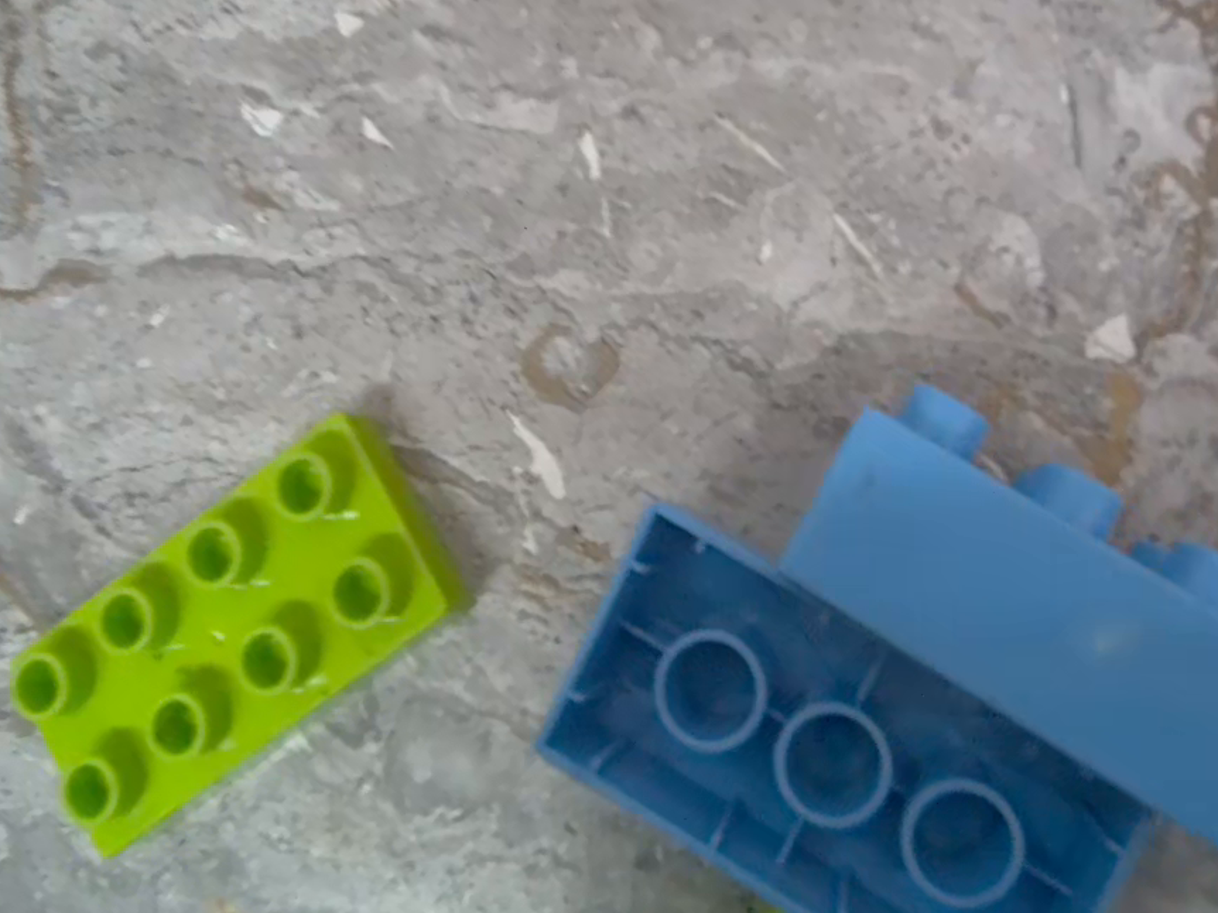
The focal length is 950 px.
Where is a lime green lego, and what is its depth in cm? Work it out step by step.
Position in the image: (303, 577)
Endpoints: (54, 758), (413, 498)
Size in the image = sqrt((413 - 54)^2 + (758 - 498)^2) = 443 px
Actual size: about 6.8 cm
Distance = focal length * actual size / size in the image = 950 * 6.8 / 443 = 14.6 cm
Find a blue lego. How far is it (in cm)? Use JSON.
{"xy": [745, 718], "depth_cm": 11.2}
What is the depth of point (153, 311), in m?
0.16
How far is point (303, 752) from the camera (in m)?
0.15
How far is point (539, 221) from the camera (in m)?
0.15
